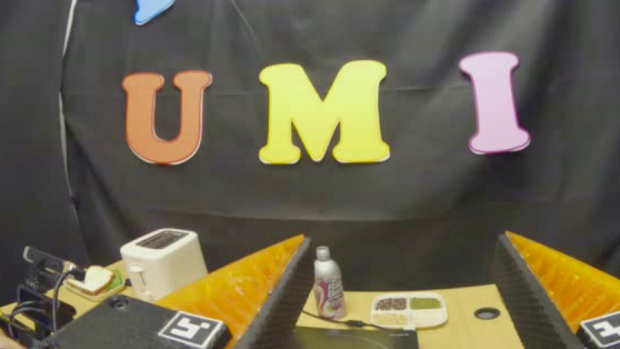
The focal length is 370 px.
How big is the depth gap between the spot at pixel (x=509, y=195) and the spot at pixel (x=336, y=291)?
129 millimetres

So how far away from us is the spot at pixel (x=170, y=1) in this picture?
1056 millimetres

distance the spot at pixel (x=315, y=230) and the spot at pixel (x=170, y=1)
971 millimetres

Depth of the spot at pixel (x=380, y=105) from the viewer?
947 millimetres

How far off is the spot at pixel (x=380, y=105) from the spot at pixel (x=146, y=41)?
837 millimetres

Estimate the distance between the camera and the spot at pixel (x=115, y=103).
1105 millimetres

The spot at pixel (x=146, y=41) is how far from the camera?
1078 millimetres

